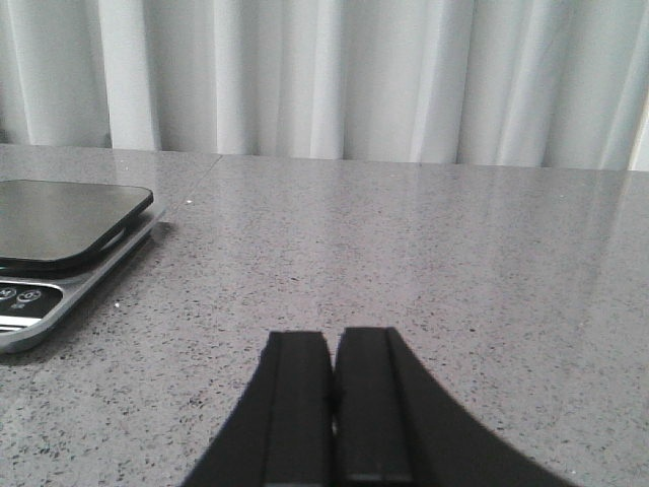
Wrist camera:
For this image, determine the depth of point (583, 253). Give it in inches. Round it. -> 17 inches
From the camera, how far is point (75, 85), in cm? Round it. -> 69 centimetres
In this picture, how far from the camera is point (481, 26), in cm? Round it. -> 66 centimetres
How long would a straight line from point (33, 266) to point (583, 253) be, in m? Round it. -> 0.41 metres
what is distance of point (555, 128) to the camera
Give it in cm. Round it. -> 70 centimetres
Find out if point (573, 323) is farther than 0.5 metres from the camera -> No
